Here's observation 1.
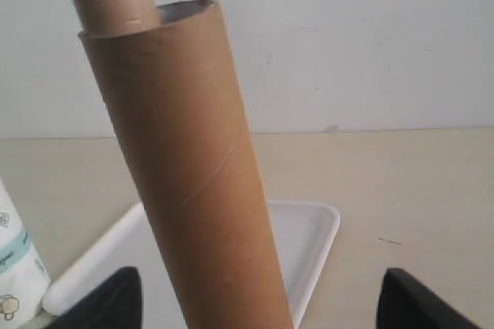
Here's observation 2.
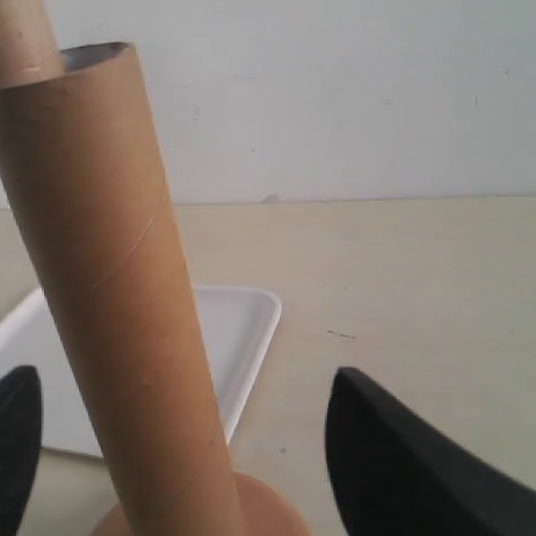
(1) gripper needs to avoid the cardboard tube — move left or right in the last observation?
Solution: Right.
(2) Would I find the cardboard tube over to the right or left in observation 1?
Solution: Left.
